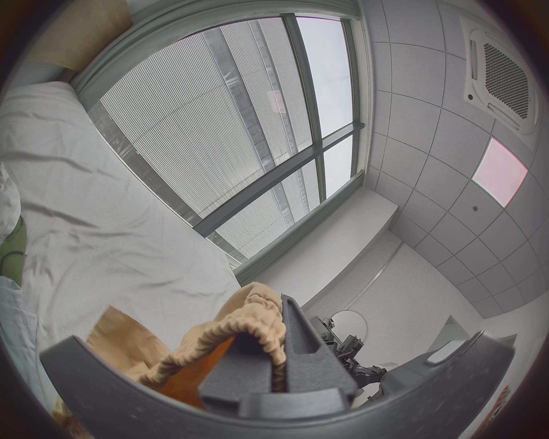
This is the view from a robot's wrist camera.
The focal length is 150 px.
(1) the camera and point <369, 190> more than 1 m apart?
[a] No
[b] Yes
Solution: [b]
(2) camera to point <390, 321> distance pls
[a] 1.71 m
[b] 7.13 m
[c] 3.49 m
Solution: [a]
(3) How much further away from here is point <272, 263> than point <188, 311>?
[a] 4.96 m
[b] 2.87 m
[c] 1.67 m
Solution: [c]
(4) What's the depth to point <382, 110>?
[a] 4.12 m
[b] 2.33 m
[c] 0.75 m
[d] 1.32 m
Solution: [d]
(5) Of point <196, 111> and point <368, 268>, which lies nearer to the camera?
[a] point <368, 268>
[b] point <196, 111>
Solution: [b]
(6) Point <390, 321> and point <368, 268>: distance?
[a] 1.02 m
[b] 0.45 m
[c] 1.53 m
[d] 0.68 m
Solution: [a]
